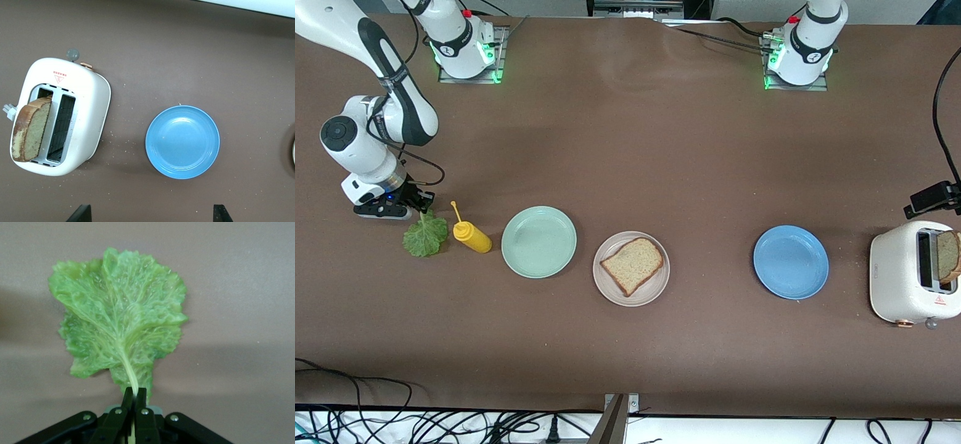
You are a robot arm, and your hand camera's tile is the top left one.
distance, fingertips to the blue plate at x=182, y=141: 40.4 centimeters.
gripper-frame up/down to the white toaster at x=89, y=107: Up: 8.6 centimeters.
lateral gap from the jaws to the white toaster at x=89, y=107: Left: 13.4 centimeters.
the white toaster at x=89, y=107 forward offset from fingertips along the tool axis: 23.2 centimeters.
